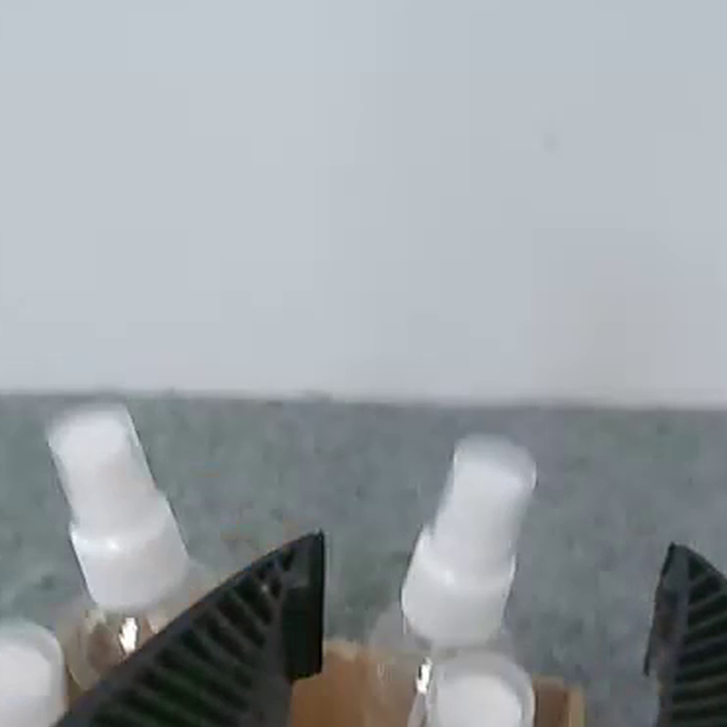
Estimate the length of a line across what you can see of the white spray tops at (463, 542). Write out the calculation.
Real span ≈ 2.1 cm
Opposite edges: (422, 532), (515, 555)
Apparent span = √((515 − 422)² + (555 − 532)²) = 96 px
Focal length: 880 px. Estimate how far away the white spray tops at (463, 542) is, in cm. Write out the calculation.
Depth = focal length × real span ÷ apparent span = 880 × 2.1 ÷ 96 = 19.2 cm
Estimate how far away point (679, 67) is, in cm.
34.0
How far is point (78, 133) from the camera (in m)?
0.35
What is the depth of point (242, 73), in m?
0.34
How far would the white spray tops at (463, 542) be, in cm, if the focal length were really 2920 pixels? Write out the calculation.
Depth = focal length × real span ÷ apparent span = 2920 × 2.1 ÷ 96 = 63.9 cm
